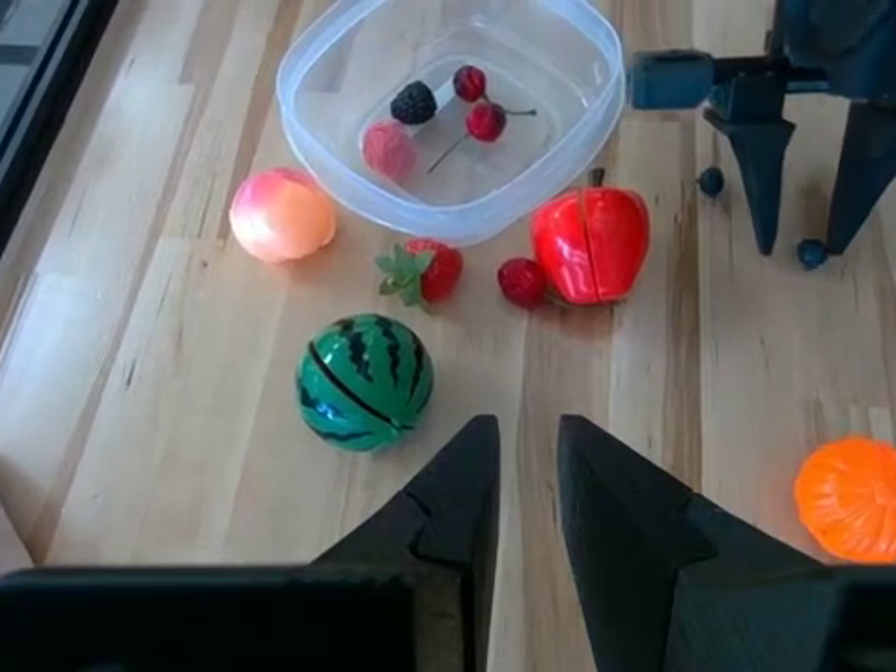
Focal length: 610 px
**Question:** Is my hand over to the left of the toy strawberry at column 426, row 275? Write 1 for yes and 0 for no.
**Answer:** 0

**Question:** Going from the toy strawberry at column 426, row 275 to the small red berry at column 519, row 282, what are the camera-frame left/right, up/down and forward/back distances? [cm]
**Answer:** right: 5 cm, down: 0 cm, forward: 0 cm

